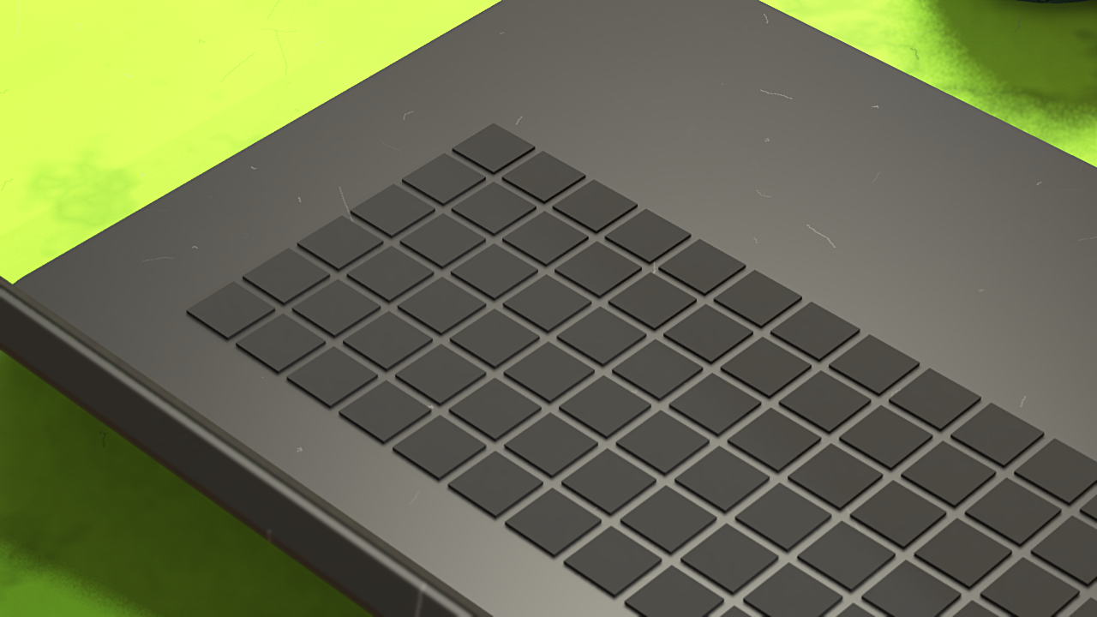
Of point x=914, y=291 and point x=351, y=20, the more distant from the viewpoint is point x=351, y=20.
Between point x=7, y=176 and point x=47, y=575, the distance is 16.0 cm.
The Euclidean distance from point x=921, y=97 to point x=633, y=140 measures 8.3 cm.
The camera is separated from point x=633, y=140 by 79.6 cm.
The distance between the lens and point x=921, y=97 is 81.0 cm.
